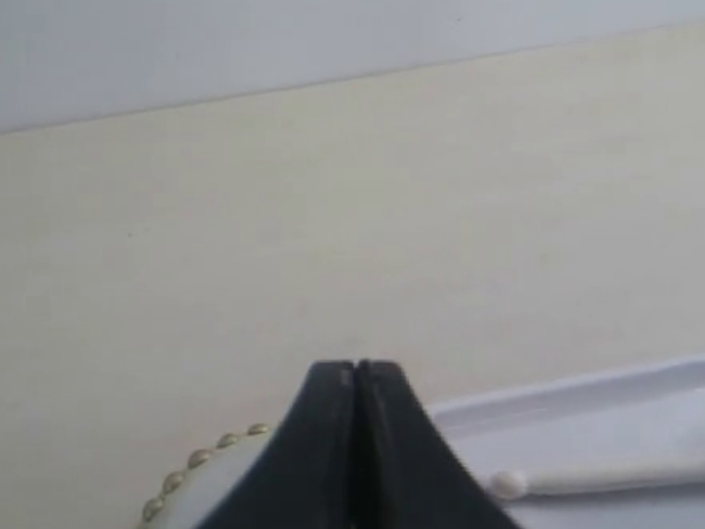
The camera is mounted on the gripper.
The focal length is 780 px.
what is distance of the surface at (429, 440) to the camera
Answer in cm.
Approximately 9.3 centimeters.
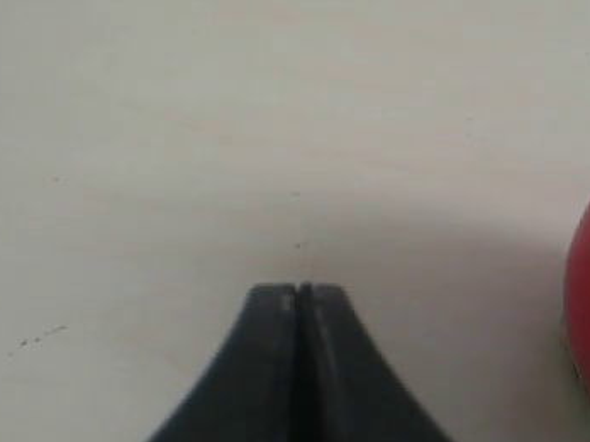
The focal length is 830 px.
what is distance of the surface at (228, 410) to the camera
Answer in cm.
Approximately 8.5 centimeters.
